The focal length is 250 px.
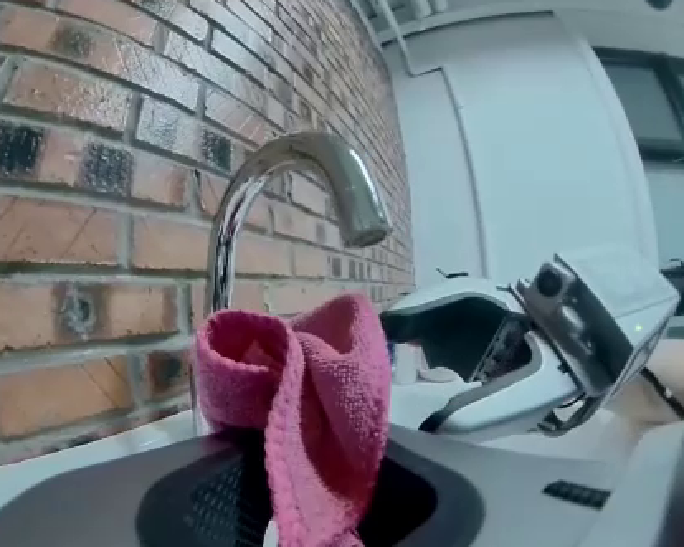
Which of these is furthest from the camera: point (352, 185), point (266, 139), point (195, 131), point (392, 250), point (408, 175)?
point (408, 175)

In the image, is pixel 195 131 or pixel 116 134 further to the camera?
pixel 195 131

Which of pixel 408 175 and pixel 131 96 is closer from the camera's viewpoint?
pixel 131 96

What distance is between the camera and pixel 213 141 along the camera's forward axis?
258 mm

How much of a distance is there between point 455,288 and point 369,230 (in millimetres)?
110

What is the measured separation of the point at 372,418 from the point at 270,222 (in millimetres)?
324

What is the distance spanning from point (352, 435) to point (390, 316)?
10.3 cm

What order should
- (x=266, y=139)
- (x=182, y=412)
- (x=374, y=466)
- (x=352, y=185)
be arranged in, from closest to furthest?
1. (x=374, y=466)
2. (x=352, y=185)
3. (x=182, y=412)
4. (x=266, y=139)

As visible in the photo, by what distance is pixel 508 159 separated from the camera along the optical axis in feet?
4.272

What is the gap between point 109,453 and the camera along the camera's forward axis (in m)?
0.115

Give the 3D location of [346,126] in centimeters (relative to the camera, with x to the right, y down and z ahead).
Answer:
(2.0, -40.5, 64.8)

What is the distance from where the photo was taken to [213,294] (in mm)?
171

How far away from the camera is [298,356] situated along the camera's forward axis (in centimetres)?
7.7

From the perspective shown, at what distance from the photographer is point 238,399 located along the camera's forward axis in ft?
0.240

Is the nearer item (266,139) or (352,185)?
(352,185)

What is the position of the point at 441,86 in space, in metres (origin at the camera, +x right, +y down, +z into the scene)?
(0.690, -1.237, 1.455)

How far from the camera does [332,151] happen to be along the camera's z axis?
0.371 feet

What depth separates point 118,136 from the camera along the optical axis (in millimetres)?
156

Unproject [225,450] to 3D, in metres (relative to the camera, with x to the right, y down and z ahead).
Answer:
(-0.036, 0.057, 0.062)

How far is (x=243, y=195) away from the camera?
163 mm

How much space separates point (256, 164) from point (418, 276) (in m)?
1.450

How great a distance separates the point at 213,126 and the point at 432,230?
140.7 centimetres

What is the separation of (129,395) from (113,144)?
0.737 ft
